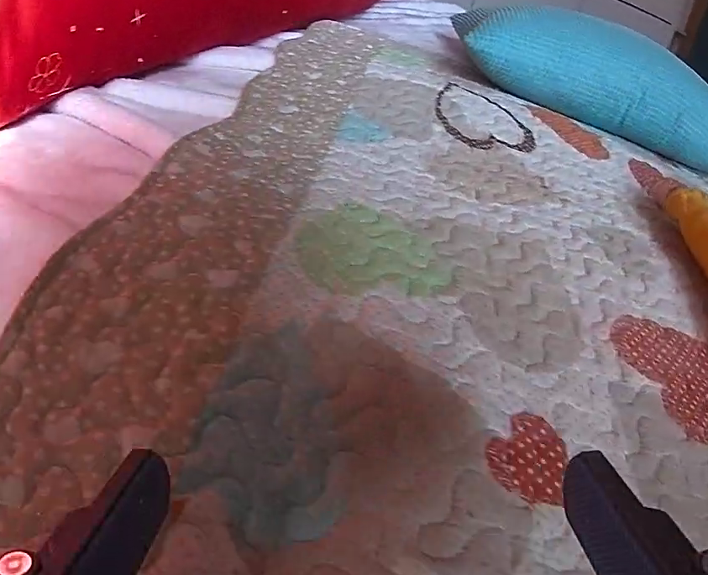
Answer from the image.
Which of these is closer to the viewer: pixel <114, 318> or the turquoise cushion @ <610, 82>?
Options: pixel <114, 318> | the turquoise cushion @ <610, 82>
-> pixel <114, 318>
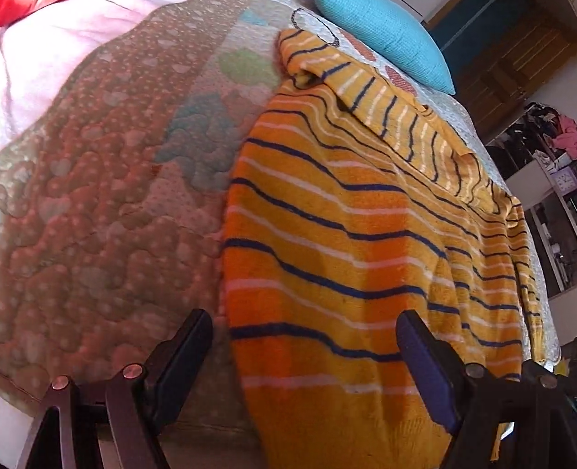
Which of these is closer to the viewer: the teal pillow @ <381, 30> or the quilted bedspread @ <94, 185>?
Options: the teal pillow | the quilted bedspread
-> the quilted bedspread
